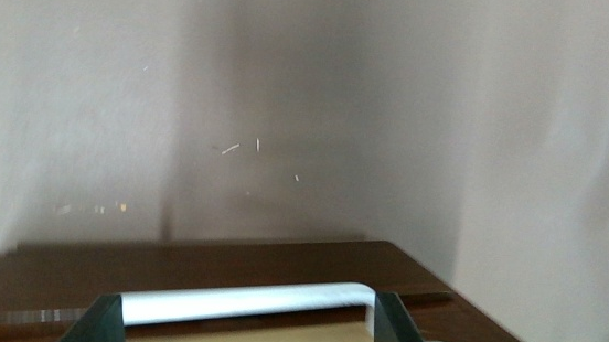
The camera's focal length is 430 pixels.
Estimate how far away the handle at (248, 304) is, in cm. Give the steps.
Physical size ≈ 1.7 cm
Opposite edges: (247, 287), (249, 316)
Size in the image = √((249 - 247)² + (316 - 287)²) = 29 px
Distance from the camera = focal length × physical size / size in the image = 430 × 1.7 / 29 = 25.2 cm
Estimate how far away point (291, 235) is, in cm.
39.9
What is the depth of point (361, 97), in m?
0.395
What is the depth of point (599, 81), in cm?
45.5
